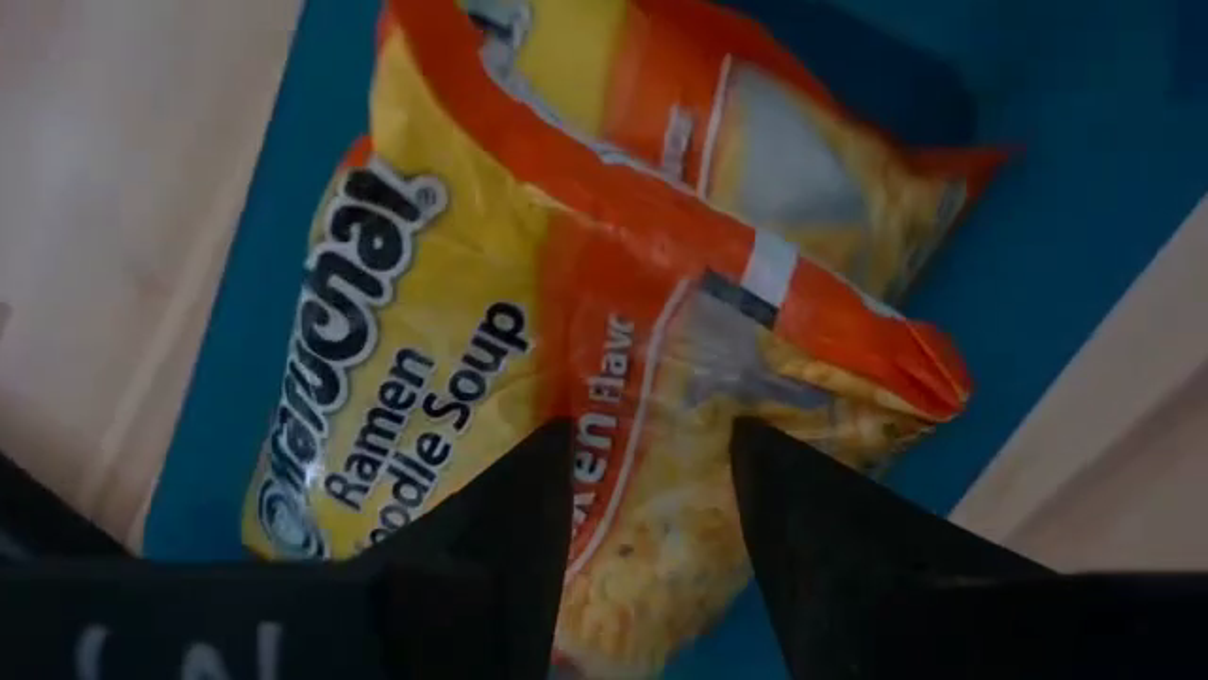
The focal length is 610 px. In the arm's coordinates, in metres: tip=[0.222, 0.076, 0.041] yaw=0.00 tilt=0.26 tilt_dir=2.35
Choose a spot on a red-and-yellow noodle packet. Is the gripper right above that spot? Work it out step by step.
Red-and-yellow noodle packet: pixel (535, 291)
Where the gripper would land: (665, 452)
Offset right in the image ~ -0.019 m
Offset up in the image ~ 0.029 m
Image right, in the arm's axes = (cos(yaw), sin(yaw)) = (cos(0.00), sin(0.00)) = (1.000, 0.000)
Image up, in the arm's axes = (-sin(yaw), cos(yaw)) = (0.000, 1.000)
Move = offset right * image right + offset up * image up = -0.019 * (1.000, 0.000) + 0.029 * (0.000, 1.000) = (-0.019, 0.029) m
Target = tip + move = (0.222, 0.076) + (-0.019, 0.029) = (0.203, 0.105) m
Distance to move = sqrt((-0.019)**2 + 0.029**2) = 0.035 m
Lined up (within 0.02 m)? 0.035 >= 0.02, so no
